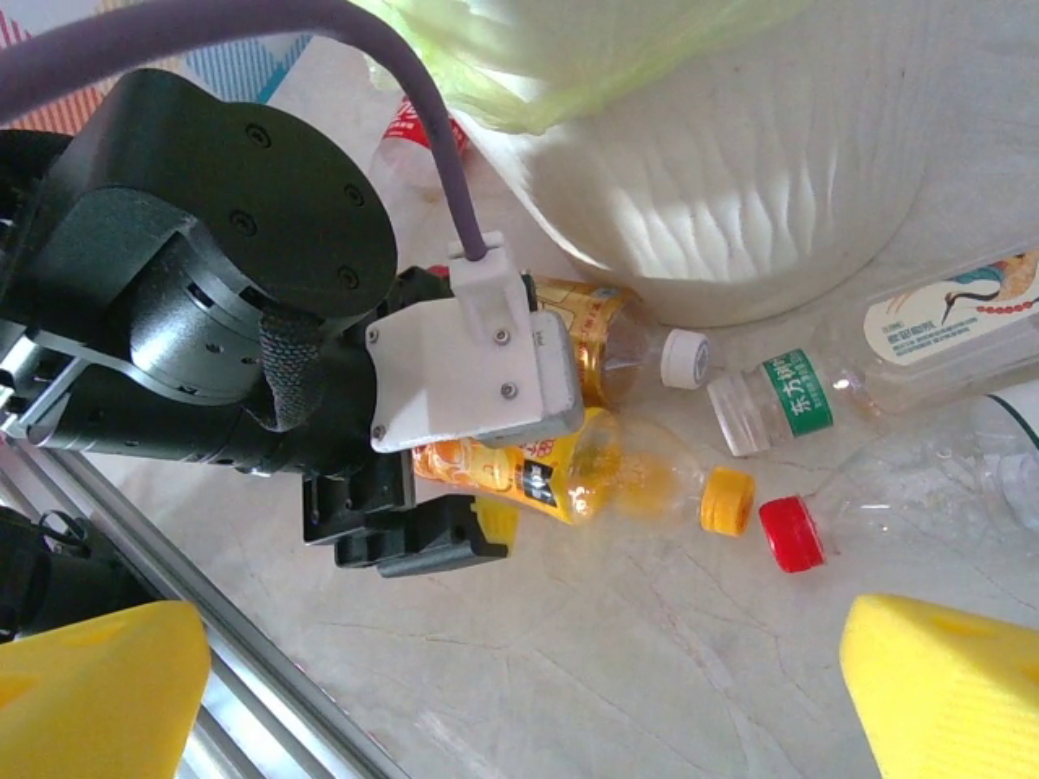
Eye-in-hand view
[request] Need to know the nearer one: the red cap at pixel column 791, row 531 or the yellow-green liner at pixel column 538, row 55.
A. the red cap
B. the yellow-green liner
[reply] B.
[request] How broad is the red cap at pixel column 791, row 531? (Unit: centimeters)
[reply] 2.0 centimeters
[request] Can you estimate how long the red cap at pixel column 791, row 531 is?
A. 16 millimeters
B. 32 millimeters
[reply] B.
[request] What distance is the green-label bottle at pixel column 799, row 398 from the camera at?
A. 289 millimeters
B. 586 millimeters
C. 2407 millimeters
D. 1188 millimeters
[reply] A.
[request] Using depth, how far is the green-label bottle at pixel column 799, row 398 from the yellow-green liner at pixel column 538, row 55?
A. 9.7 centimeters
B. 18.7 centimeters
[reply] B.
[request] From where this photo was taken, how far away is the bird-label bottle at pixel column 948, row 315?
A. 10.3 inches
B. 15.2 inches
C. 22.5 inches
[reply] A.
